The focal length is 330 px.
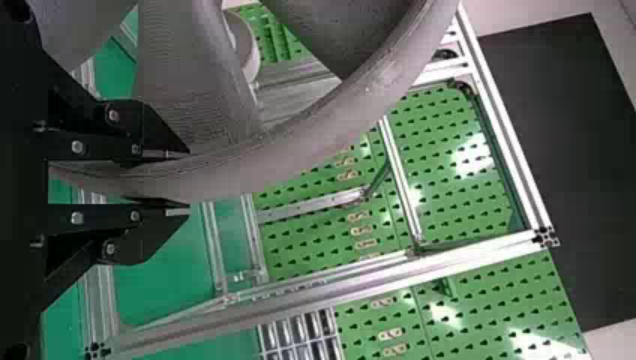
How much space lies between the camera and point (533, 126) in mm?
1273

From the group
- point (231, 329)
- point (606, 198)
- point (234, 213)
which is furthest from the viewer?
point (606, 198)

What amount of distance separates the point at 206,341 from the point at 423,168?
90.7cm

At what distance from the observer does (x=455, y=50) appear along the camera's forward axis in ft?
1.133

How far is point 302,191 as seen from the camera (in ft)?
3.808

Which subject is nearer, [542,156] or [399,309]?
[399,309]

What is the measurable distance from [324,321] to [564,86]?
4.378 ft

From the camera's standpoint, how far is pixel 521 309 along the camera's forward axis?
1.067 metres

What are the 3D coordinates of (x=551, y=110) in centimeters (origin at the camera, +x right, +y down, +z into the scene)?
(93.4, -29.4, 129.3)

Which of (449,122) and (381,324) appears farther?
(449,122)

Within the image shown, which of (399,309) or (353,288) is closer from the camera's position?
(353,288)

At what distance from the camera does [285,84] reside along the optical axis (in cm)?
34.7

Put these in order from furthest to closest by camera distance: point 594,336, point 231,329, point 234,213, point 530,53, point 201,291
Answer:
point 530,53 → point 594,336 → point 234,213 → point 201,291 → point 231,329

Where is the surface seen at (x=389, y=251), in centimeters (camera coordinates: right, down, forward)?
(23.8, 23.4, 111.0)

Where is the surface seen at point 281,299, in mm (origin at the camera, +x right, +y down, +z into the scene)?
(-35, 106, 294)

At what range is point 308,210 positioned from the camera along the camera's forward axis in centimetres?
111.5

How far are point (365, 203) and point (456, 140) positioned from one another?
0.423 m

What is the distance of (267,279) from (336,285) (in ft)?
2.714

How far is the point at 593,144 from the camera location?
1265mm

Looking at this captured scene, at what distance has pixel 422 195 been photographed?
1.155 meters

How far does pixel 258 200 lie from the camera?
115.4 cm

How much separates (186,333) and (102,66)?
37.1 cm

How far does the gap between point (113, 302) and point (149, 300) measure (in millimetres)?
112
